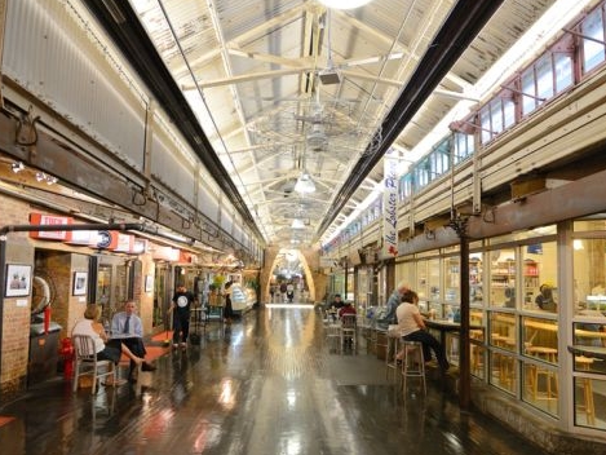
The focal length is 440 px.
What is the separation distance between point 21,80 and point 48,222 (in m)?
3.41

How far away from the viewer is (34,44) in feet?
10.7

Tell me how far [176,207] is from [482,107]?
16.0 ft

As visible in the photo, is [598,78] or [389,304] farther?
[389,304]

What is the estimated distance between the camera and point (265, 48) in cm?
853

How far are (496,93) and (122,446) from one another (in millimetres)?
5727

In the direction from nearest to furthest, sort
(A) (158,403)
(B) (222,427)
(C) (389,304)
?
(B) (222,427)
(A) (158,403)
(C) (389,304)

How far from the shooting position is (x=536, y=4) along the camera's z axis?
548cm

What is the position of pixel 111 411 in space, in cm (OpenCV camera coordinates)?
(-228, 220, 510)

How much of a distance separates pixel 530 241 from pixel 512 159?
37.3 inches

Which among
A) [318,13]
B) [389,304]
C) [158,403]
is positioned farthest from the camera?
[389,304]

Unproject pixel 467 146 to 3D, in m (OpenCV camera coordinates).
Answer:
(2.46, -1.20, 6.63)

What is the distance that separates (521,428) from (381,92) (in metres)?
7.05

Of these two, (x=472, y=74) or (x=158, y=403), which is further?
(x=472, y=74)

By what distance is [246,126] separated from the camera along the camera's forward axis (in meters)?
9.49

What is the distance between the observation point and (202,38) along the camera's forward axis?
7038 mm

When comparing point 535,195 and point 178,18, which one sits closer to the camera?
point 535,195

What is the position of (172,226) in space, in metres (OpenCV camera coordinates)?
(-1.90, 0.00, 6.37)

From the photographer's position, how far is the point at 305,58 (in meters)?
7.30

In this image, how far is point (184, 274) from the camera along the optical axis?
618 inches

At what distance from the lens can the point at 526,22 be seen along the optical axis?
18.9 feet

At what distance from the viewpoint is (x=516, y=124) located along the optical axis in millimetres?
5023

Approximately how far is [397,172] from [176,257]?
646cm
